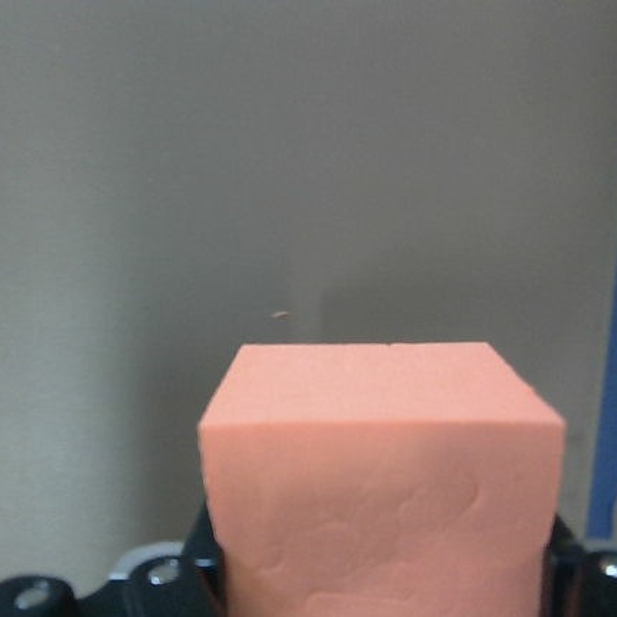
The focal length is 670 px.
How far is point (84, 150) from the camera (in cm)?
20.8
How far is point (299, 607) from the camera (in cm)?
12.5
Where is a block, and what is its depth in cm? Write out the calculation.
Location: (382, 476)
Endpoints: (212, 517), (552, 517)
Apparent size = 552 − 212 = 340 px
Actual size ≈ 6.1 cm
Distance = focal length × actual size / apparent size = 670 × 6.1 / 340 = 12.0 cm
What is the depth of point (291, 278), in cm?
21.3
